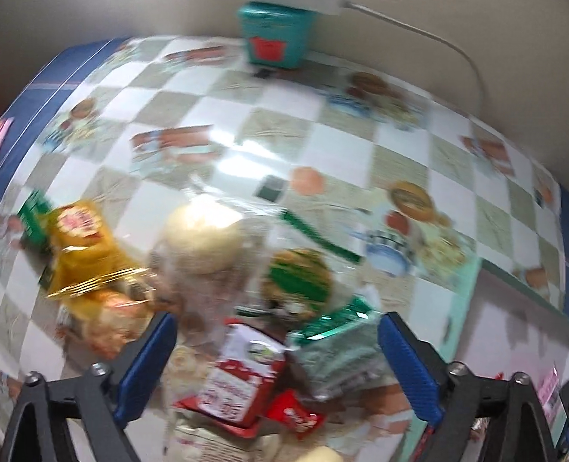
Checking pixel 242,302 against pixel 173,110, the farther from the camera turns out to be pixel 173,110.
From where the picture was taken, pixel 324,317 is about 16.9 cm away.
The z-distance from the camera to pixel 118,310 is 15.2 cm.
